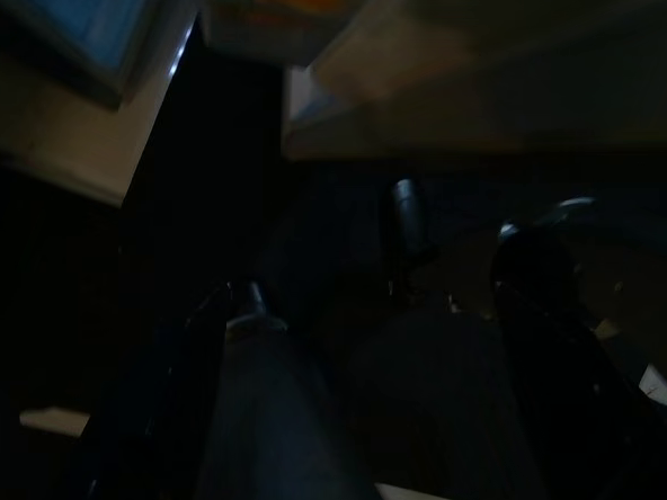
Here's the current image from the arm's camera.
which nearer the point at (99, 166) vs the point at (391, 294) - The point at (99, 166).
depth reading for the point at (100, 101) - 0.501 meters.
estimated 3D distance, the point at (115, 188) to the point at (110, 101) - 0.099 meters.
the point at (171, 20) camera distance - 0.503 meters.
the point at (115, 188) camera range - 0.537 meters.
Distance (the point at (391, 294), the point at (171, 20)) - 0.450 meters.
